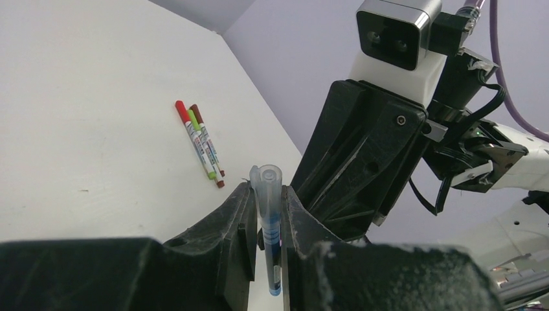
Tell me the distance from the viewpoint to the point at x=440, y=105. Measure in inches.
That's 8.8in.

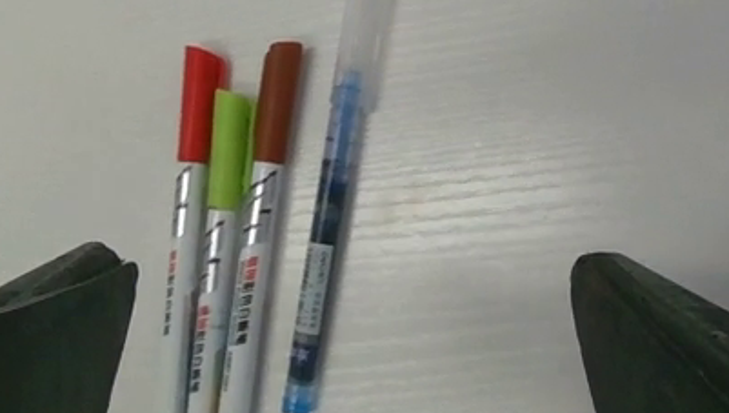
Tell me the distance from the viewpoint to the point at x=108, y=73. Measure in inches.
That's 11.8in.

